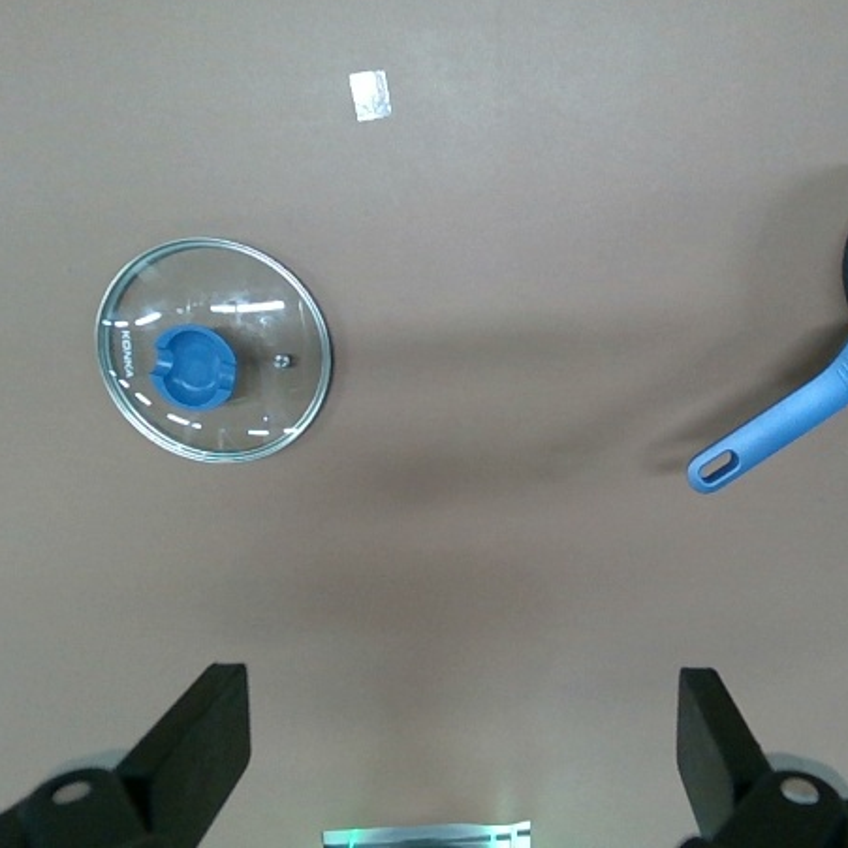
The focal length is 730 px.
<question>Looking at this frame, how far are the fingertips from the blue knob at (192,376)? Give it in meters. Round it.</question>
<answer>~0.41 meters.</answer>
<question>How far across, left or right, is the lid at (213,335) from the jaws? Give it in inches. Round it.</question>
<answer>8 inches left.</answer>
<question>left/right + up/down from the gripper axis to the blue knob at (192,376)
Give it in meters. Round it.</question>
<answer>0.21 meters left and 0.05 meters up.</answer>
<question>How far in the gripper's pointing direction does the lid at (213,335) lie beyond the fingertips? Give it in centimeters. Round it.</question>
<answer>~33 centimeters.</answer>
